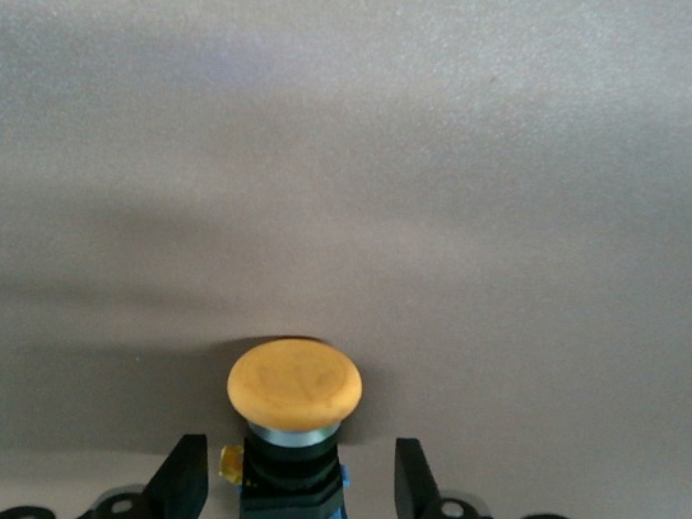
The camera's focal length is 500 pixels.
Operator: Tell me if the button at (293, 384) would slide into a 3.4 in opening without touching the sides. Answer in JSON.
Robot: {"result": true}
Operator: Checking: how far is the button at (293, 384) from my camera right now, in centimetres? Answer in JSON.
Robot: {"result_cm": 13.7}
